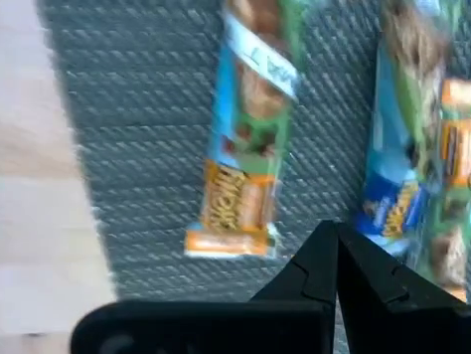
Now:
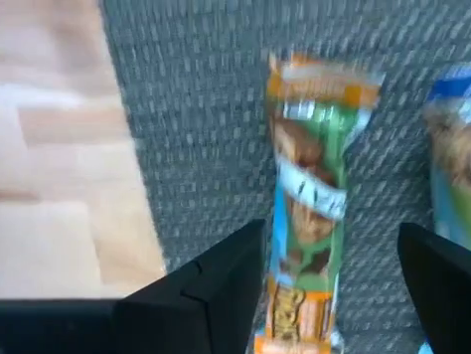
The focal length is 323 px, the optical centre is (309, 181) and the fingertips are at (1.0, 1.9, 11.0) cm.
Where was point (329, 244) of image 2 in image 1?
[276, 124]
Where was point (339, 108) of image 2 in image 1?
out of view
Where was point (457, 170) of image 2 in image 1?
[405, 53]
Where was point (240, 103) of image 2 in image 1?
out of view
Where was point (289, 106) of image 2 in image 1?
out of view
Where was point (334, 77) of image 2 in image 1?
out of view
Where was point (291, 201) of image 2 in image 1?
[241, 66]
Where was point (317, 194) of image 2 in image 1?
[270, 62]
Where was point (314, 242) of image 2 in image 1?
[262, 117]
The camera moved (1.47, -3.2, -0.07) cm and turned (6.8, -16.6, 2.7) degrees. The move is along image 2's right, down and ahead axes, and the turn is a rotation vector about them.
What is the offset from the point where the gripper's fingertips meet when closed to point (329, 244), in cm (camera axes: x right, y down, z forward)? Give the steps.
Match in image 1: (276, 124)
Lens distortion: small
With the camera's turn undone = (276, 124) rotated by (-6.8, 16.6, -2.7) degrees = (369, 162)
Shift in y = 162 - 244 = -82 px
Pixels from centre = 162 - 181 = -19 px
Depth = (focal length · move down - pixels from centre · move ahead) / shift = (323 · (-3.2) - (-19) · (-0.07)) / (-82) = (-1033.6 - 1.33) / (-82) = -1034.93 / (-82) = 12.6 cm
Right of the camera = (x - centre x) · depth / focal length = (329 - 309) · 12.6 / 323 = 0.8 cm
Down from the camera = (y - centre y) · depth / focal length = (244 - 181) · 12.6 / 323 = 2.5 cm
Offset = (right, down, depth) - fingertips = (0.8, 2.5, 12.6) - (1.0, 1.9, 11.0) = (-0.2, 0.6, 1.6) cm
Between the fingers? maybe
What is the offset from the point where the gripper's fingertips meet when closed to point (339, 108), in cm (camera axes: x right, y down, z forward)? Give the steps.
Match in image 1: out of view, so can't triangulate
Estimated depth ≈ 11.4 cm
Right of the camera = (x - centre x) · depth / focal length = (339 - 309) · 11.4 / 323 = 1.1 cm
Down from the camera = (y - centre y) · depth / focal length = (108 - 181) · 11.4 / 323 = -2.6 cm
Offset = (right, down, depth) - fingertips = (1.1, -2.6, 11.4) - (1.0, 1.9, 11.0) = (0.1, -4.5, 0.4) cm
Between the fingers? no
